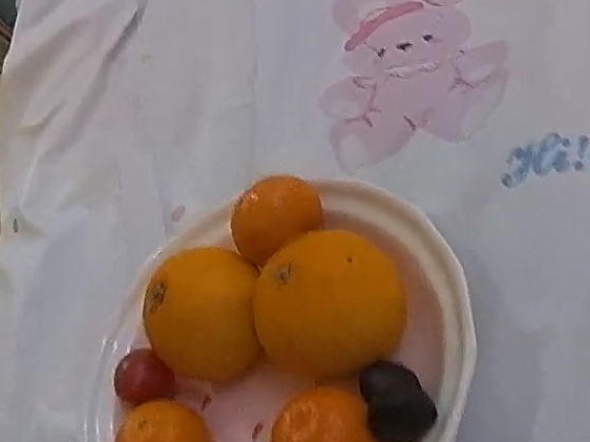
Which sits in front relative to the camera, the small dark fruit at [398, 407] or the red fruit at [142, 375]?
The small dark fruit.
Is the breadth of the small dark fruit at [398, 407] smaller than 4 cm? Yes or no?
Yes.
